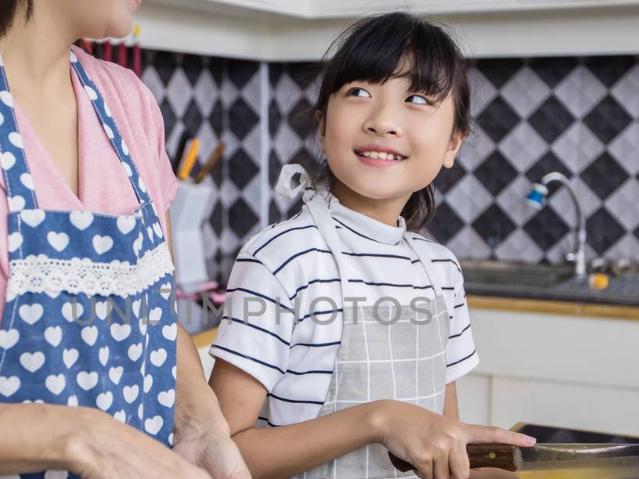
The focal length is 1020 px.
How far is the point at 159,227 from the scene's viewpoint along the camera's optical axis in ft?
3.34

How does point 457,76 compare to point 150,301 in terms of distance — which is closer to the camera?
point 150,301

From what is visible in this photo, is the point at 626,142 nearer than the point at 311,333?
No

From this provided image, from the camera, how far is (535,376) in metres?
2.56

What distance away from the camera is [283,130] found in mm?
3292

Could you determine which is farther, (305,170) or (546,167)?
(546,167)

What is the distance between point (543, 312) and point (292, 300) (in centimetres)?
148

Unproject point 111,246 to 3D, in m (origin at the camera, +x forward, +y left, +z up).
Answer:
(0.92, 0.19, -0.01)

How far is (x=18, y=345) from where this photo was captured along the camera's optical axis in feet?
2.78

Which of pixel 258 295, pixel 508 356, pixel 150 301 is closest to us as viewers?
pixel 150 301

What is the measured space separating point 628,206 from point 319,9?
1.03 meters

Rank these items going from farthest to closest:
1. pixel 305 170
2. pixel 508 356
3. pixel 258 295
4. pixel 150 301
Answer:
pixel 508 356
pixel 305 170
pixel 258 295
pixel 150 301

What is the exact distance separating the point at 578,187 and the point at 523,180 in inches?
6.1

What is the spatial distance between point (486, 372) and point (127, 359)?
1.81 meters

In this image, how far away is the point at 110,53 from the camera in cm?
246

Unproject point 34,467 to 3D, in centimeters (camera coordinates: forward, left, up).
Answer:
(77, 22, -18)

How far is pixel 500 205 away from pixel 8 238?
93.2 inches

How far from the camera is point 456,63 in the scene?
129 cm

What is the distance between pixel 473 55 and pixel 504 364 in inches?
34.4

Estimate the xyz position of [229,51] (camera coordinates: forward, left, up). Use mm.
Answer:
(2908, 254, 530)

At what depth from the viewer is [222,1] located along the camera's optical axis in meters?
2.49

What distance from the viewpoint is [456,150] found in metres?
1.36

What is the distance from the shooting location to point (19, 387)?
0.85m
